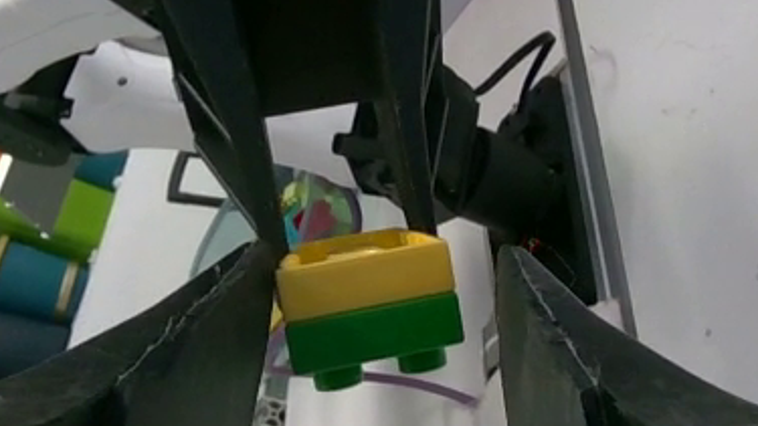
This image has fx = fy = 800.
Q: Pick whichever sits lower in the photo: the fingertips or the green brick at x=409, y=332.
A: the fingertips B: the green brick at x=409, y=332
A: B: the green brick at x=409, y=332
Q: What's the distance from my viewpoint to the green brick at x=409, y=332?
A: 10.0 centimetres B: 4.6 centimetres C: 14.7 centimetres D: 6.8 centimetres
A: C: 14.7 centimetres
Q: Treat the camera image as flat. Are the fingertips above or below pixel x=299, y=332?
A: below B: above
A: B: above
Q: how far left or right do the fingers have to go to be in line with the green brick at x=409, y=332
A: Right by 0.5 centimetres.
